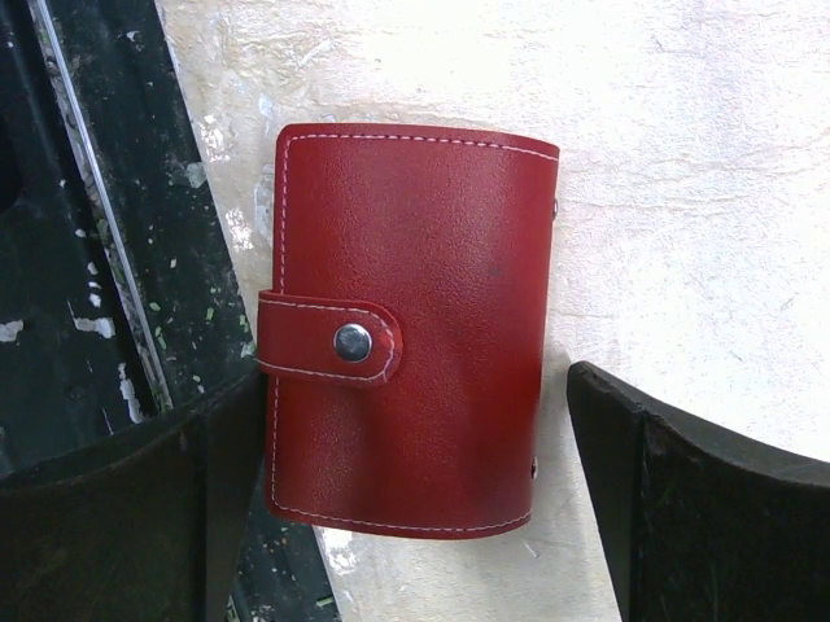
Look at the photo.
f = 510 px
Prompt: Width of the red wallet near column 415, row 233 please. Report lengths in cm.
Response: 7.4 centimeters

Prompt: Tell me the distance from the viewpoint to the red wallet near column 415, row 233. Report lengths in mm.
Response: 117 millimeters

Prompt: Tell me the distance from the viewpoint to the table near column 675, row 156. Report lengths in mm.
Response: 146 millimeters

